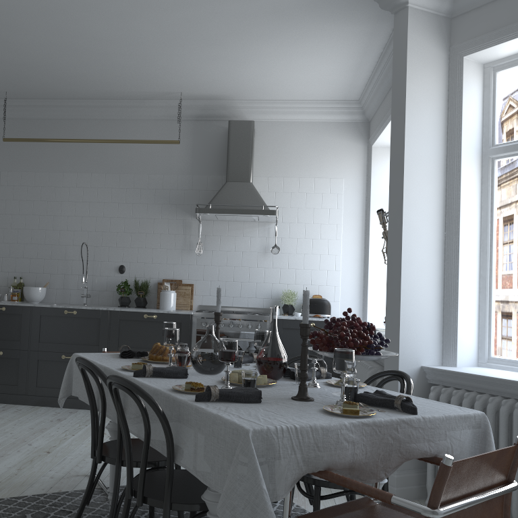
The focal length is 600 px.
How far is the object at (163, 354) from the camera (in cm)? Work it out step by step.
Endpoints: (148, 354), (175, 358)
Real size ≈ 15.5 cm
Size in pixels = sqrt((175 - 148)^2 + (358 - 354)^2) = 27 px
Distance = focal length * real size / size in pixels = 600 * 15.5 / 27 = 344.4 cm
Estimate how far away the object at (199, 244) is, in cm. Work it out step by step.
Endpoints: (201, 222), (196, 255)
Real size ≈ 35.7 cm
Size in pixels = sqrt((201 - 196)^2 + (255 - 222)^2) = 33 px
Distance = focal length * real size / size in pixels = 600 * 35.7 / 33 = 649.1 cm
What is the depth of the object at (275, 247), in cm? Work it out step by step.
Endpoints: (276, 224), (271, 253)
Real size ≈ 30.8 cm
Size in pixels = sqrt((276 - 271)^2 + (253 - 224)^2) = 29 px
Distance = focal length * real size / size in pixels = 600 * 30.8 / 29 = 637.2 cm
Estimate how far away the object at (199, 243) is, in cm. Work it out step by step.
Endpoints: (201, 222), (197, 255)
Real size ≈ 36.3 cm
Size in pixels = sqrt((201 - 197)^2 + (255 - 222)^2) = 33 px
Distance = focal length * real size / size in pixels = 600 * 36.3 / 33 = 660.0 cm
